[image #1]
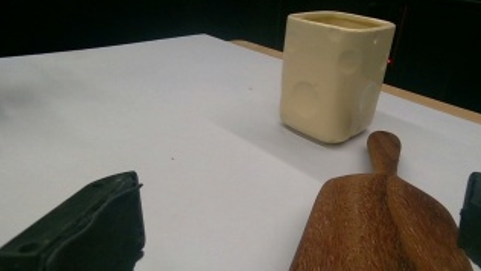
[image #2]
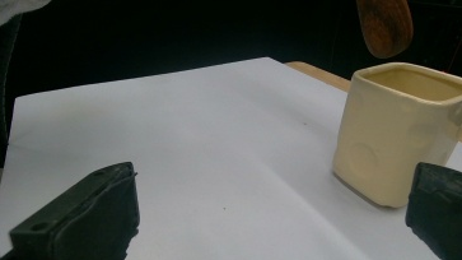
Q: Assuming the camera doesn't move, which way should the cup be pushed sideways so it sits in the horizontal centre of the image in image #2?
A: Left
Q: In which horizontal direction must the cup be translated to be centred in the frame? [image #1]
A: Left
